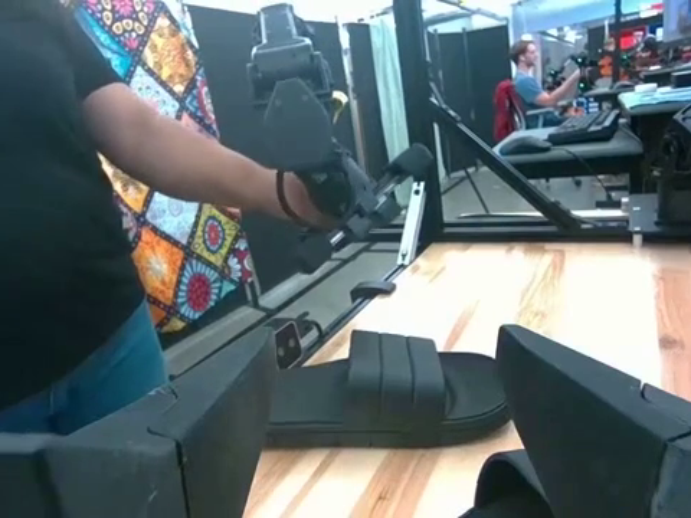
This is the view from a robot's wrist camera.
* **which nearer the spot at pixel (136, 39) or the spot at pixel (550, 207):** The spot at pixel (550, 207)
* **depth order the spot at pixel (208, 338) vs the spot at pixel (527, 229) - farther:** The spot at pixel (208, 338)
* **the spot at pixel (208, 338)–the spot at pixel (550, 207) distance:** 88.6 in
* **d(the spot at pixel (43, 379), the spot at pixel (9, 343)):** 2.2 in
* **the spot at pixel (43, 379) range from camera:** 17.9 in
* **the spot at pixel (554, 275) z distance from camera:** 23.9 in
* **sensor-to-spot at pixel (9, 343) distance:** 16.5 in
